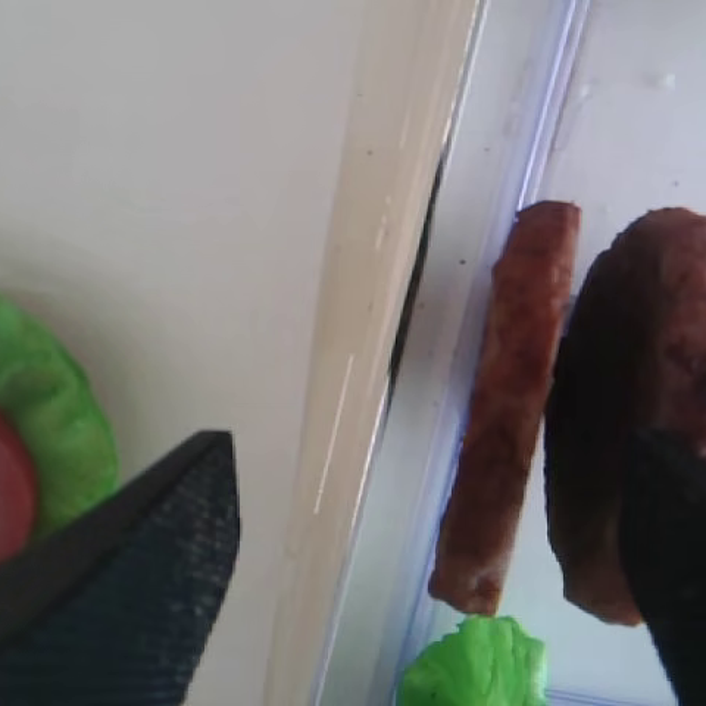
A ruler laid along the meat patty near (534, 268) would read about eight centimetres.
